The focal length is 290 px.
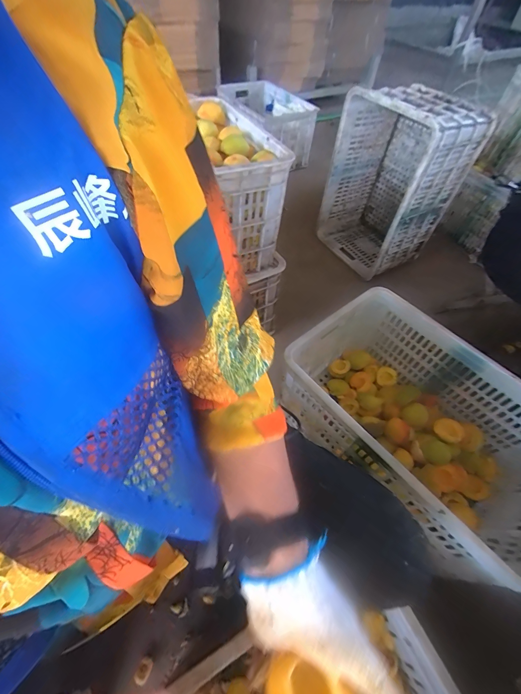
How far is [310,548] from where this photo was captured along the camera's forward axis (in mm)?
227

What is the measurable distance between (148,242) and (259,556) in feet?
0.755

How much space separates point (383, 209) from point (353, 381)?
85.8cm

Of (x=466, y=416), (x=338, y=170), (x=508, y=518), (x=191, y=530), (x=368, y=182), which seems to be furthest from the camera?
(x=368, y=182)

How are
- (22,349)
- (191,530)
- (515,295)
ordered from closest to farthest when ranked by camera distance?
(22,349) → (191,530) → (515,295)

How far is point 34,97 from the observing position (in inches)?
3.96

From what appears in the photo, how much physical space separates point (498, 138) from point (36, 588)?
5.470 ft

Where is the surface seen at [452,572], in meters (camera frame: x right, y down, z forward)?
(0.348, 0.410, 0.520)

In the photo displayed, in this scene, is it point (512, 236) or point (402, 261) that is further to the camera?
point (402, 261)

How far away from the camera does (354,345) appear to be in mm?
871

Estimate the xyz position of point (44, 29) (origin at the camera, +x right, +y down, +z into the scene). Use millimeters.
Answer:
(-77, -113, 102)

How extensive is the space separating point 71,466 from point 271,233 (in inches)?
24.51

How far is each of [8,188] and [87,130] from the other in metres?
0.038

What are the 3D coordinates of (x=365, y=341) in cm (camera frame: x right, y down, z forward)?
(31.2, -1.6, 85.1)

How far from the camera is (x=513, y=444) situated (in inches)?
25.75

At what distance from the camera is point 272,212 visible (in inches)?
24.76

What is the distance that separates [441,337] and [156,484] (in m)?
0.689

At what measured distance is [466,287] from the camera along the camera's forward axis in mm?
1017

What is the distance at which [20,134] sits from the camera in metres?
0.101

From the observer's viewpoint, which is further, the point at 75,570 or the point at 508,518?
the point at 508,518

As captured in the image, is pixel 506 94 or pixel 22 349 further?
pixel 506 94

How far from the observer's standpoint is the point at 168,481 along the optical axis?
0.609 feet

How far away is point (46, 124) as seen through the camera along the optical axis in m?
0.104
